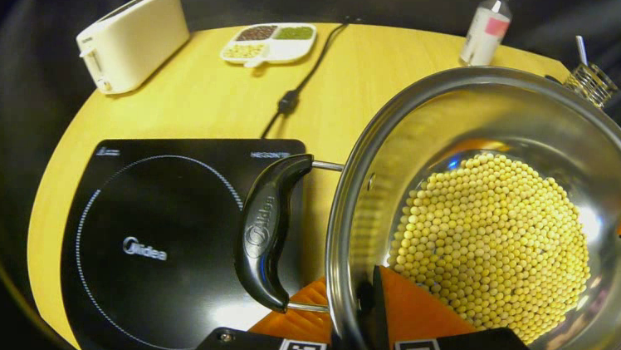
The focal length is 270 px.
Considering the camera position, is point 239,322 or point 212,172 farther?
point 212,172

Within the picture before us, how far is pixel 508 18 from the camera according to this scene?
259 millimetres

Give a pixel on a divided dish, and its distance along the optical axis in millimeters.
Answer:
(269, 42), 389 millimeters

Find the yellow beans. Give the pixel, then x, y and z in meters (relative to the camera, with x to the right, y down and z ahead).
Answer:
(496, 246), at (0.129, 0.061, 0.149)

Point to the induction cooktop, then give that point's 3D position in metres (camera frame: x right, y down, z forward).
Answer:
[163,246], at (-0.118, 0.064, 0.181)

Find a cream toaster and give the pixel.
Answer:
(132, 39)

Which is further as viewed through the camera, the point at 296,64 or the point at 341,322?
the point at 296,64

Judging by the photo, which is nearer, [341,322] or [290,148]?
[341,322]

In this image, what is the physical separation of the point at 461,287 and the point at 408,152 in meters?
0.111

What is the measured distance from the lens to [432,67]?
0.360 m

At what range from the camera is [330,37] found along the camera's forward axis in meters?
0.417

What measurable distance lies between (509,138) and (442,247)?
0.352ft

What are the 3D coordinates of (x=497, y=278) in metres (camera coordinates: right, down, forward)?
(0.125, 0.086, 0.138)

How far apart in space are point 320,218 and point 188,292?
0.135m

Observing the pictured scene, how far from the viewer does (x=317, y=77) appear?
0.354 metres

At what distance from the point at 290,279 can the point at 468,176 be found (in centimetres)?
15.9

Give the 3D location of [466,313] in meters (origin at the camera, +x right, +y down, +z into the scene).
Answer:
(0.095, 0.107, 0.131)

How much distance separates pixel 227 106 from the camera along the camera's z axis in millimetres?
314

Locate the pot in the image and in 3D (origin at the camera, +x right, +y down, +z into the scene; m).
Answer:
(496, 104), at (0.115, -0.050, 0.131)

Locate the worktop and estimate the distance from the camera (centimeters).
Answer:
(198,104), 32.3 centimeters

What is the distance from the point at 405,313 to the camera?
0.085 m

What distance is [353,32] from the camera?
0.449 metres

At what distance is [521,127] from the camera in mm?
144
